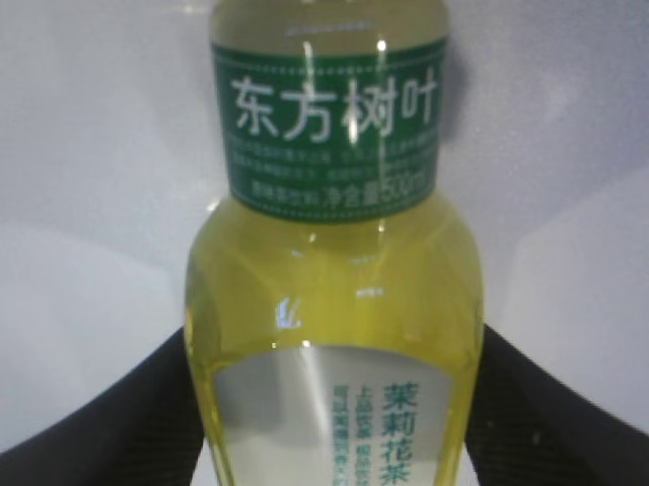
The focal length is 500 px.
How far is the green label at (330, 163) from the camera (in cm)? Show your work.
True size ≈ 2.6 cm
Edge pixels: (329, 57), (332, 222)
Size in the image = √((332 − 329)² + (222 − 57)²) = 165 px
Depth = focal length × true size ÷ size in the image = 500 × 2.6 ÷ 165 = 7.9 cm
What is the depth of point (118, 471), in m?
0.070
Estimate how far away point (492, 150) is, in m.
0.131
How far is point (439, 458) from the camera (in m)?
0.105
